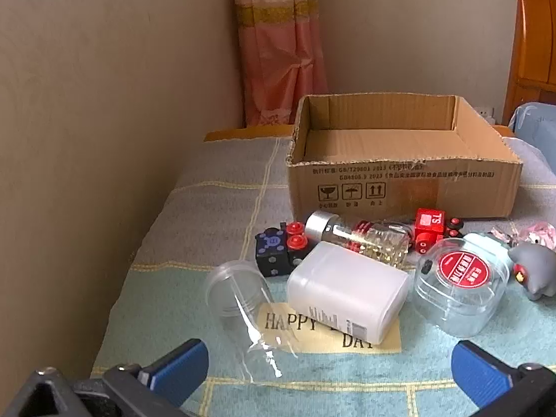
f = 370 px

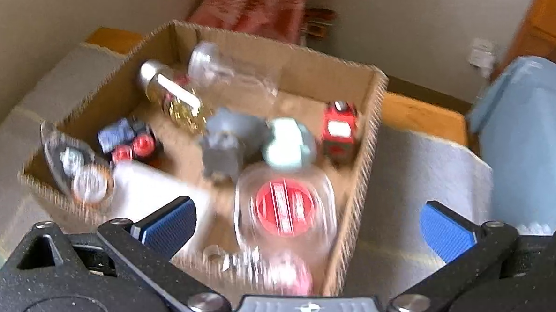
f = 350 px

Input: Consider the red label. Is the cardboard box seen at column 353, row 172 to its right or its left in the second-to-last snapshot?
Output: left
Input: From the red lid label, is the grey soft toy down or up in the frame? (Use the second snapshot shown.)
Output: up
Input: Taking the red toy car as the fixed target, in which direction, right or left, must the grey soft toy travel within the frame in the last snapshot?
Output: right
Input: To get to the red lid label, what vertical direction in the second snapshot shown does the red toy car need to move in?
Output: down
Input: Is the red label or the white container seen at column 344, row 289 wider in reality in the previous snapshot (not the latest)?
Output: white container
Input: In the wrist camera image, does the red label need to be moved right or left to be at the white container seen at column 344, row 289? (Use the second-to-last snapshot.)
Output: left
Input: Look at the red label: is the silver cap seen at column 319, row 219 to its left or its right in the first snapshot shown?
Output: left
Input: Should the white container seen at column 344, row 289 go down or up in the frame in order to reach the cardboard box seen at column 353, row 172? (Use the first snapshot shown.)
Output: up
